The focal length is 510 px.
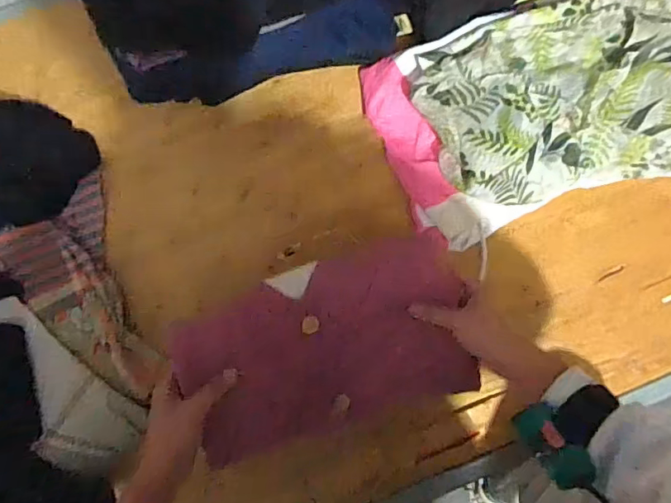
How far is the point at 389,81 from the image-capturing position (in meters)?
0.707

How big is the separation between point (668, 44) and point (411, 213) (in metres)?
0.403

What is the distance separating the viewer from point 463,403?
0.691 metres

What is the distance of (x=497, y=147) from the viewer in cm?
64.9

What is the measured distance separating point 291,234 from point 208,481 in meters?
0.330

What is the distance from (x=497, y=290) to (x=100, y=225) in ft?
1.840

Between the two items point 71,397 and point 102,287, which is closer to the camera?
point 71,397

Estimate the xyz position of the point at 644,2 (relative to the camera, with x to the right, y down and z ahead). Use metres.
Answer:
(0.409, -0.330, 0.648)

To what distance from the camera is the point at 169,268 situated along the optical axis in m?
0.722

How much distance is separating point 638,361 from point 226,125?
0.666 metres

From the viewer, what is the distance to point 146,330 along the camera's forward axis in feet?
2.268

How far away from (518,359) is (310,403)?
0.306 m

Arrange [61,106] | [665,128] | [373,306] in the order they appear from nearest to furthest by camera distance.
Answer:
[373,306] < [665,128] < [61,106]

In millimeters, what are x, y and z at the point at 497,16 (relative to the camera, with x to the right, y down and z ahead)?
(218, -317, 674)

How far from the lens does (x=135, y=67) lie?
625mm

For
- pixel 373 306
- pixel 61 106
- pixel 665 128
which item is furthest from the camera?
pixel 61 106

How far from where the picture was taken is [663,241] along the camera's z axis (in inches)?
27.48

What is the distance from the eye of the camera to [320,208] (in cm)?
73.4

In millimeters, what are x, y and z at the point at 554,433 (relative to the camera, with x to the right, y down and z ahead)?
(190, 158, 439)

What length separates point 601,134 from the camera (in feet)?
2.153

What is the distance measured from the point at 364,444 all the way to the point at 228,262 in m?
0.307

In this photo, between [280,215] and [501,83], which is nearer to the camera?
[501,83]
